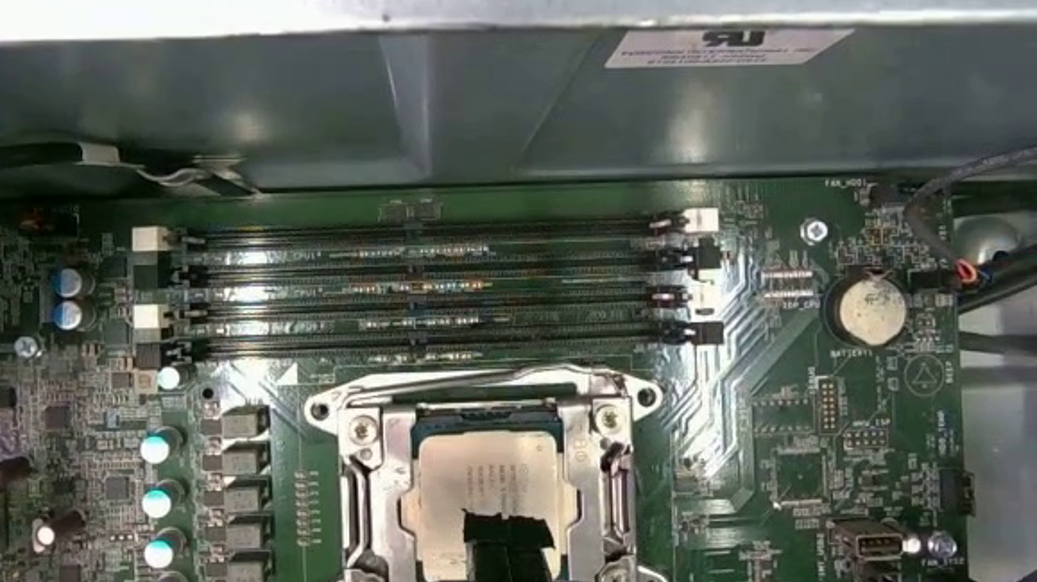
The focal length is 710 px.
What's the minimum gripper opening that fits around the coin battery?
Around 25 mm, I'd say.
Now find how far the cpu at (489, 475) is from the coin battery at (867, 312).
Looks like 120 mm.
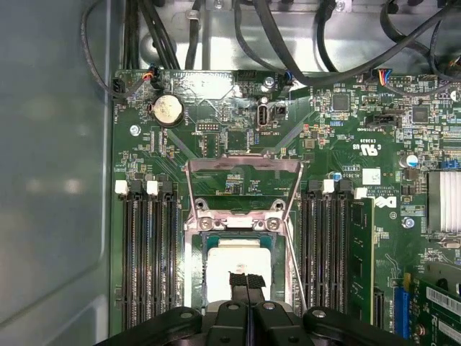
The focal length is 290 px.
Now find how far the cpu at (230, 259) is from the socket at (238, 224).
Looks like 25 mm.
